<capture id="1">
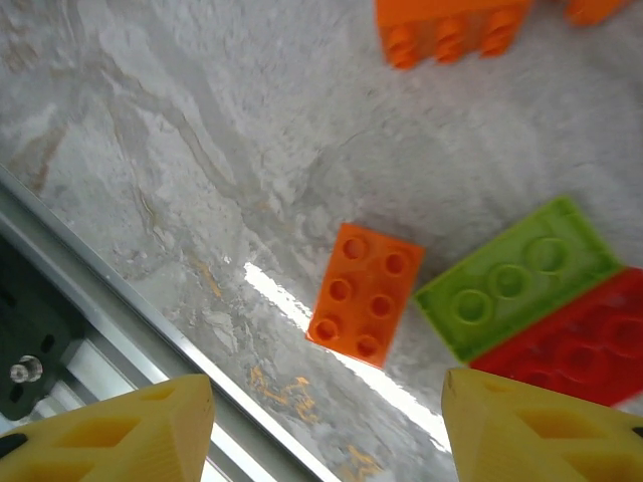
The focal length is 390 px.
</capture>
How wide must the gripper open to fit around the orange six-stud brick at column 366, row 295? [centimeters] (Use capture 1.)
3.2 cm
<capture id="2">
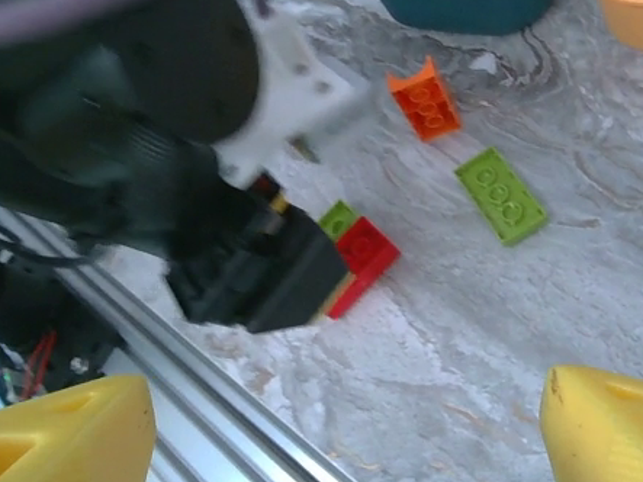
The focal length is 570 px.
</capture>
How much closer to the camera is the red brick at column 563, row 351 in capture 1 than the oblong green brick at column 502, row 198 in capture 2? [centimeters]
22.8 cm
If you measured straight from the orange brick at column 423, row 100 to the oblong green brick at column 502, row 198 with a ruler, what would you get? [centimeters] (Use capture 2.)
8.4 cm
